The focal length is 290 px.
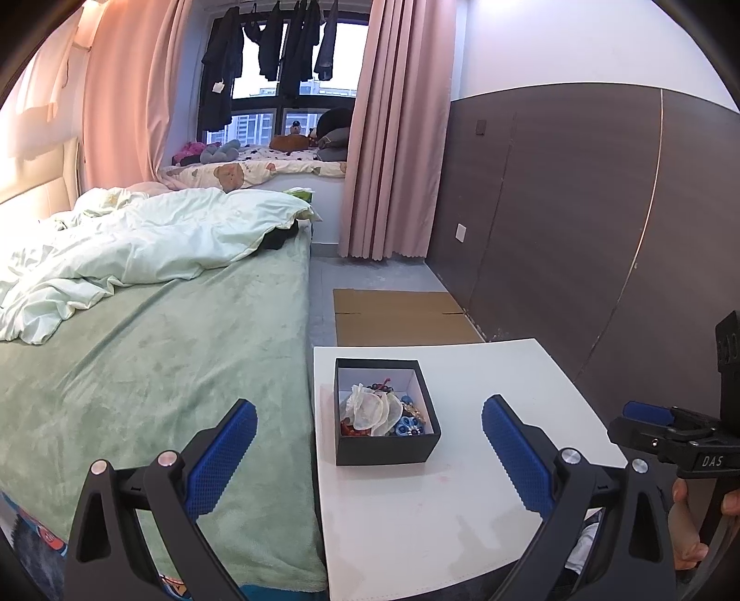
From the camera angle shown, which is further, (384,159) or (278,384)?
(384,159)

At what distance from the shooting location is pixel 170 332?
1.386 ft

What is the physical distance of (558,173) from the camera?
75.6 centimetres

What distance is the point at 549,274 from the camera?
875 millimetres

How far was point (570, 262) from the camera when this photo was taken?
768 mm

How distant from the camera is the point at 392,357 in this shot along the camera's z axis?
0.451m

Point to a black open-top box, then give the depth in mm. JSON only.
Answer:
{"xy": [386, 446], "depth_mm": 266}

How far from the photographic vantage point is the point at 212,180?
1.474 meters

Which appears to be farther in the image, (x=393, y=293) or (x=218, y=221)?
(x=393, y=293)

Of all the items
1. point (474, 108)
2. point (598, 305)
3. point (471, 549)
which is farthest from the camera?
point (474, 108)

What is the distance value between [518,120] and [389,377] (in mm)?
1240

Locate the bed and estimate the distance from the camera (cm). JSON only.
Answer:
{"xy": [153, 370], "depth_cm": 34.1}

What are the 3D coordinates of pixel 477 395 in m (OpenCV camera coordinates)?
(0.162, 0.118, 0.395)

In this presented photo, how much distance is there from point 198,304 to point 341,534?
497mm

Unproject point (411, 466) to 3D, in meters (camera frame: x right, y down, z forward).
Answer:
(0.048, 0.170, 0.291)

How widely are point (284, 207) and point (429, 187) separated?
1175 mm

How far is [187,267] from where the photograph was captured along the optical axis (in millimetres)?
592

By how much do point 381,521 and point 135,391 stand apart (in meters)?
0.370

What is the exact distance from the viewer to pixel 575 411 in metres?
0.362
